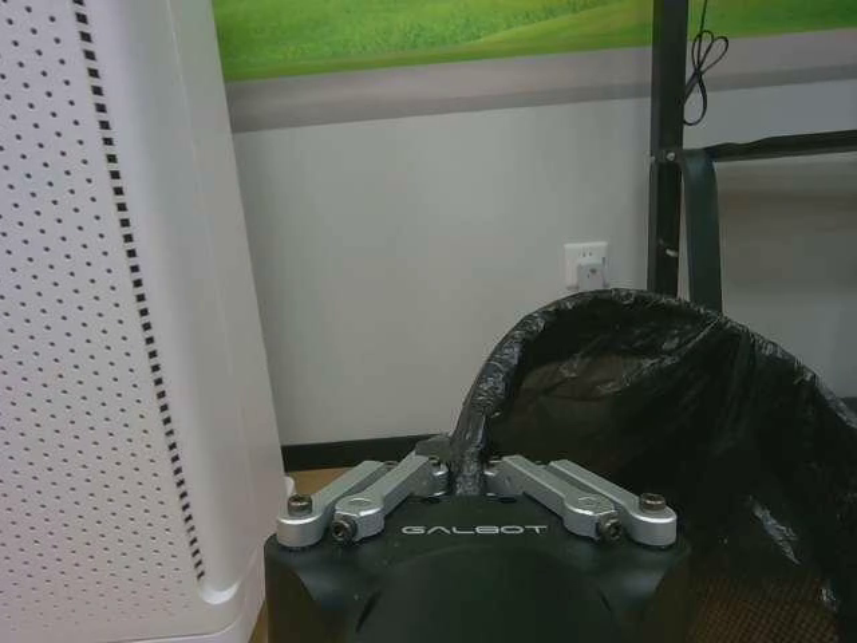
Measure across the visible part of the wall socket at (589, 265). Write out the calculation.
Physical size ≈ 7.9 cm
Edges: (565, 266), (606, 265)
Apparent size = √((606 - 565)² + (266 - 265)²) = 41 px
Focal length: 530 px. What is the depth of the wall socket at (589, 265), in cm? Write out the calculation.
Distance = focal length × physical size / apparent size = 530 × 7.9 / 41 = 102.1 cm
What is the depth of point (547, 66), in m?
0.939
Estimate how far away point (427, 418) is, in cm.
111.3
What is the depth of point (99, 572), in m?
0.556
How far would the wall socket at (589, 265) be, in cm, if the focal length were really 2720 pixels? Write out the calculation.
Distance = focal length × physical size / apparent size = 2720 × 7.9 / 41 = 524.1 cm
